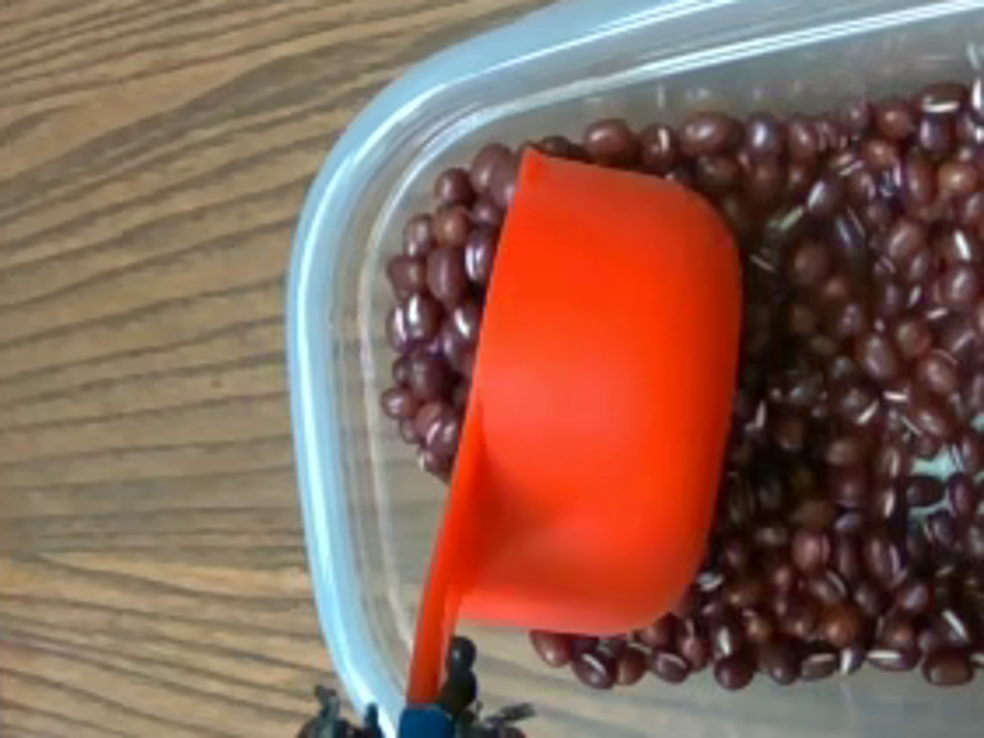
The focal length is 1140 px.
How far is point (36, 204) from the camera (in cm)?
30.2
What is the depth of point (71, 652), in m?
0.310
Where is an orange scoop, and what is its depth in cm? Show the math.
Location: (586, 473)
Edges: (553, 627), (648, 179)
Size in pixels = sqrt((648 - 553)^2 + (627 - 179)^2) = 458 px
True size ≈ 5.8 cm
Depth = focal length * true size / size in pixels = 1140 * 5.8 / 458 = 14.4 cm
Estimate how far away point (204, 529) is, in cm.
28.2
